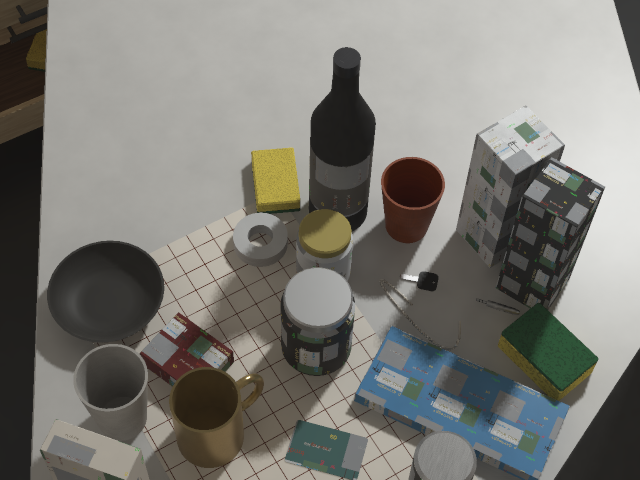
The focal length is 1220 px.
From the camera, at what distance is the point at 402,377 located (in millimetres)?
1436

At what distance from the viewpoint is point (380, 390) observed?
1427 mm

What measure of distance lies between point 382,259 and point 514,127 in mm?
255

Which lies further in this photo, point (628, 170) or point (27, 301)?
point (27, 301)

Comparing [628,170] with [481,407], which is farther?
[628,170]

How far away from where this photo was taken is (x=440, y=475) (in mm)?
1267

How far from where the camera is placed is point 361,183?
1.481 metres

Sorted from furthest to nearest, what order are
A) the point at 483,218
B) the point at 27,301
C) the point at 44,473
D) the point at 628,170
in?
the point at 27,301
the point at 628,170
the point at 483,218
the point at 44,473

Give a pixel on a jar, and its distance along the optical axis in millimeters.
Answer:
[324, 242], 1440 millimeters

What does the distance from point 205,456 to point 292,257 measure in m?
0.298

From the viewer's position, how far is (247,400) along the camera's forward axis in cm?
140.6

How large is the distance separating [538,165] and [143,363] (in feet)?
1.621

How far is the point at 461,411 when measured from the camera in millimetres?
1415

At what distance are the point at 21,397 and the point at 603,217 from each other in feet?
3.451

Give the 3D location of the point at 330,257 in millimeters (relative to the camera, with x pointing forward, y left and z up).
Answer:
(1443, -12, -21)

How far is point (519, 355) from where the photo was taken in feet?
4.748

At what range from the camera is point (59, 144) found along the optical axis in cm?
162.8

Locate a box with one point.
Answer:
(462, 403)

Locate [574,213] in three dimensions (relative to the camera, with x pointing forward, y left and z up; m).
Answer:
(1.339, -0.278, 0.029)
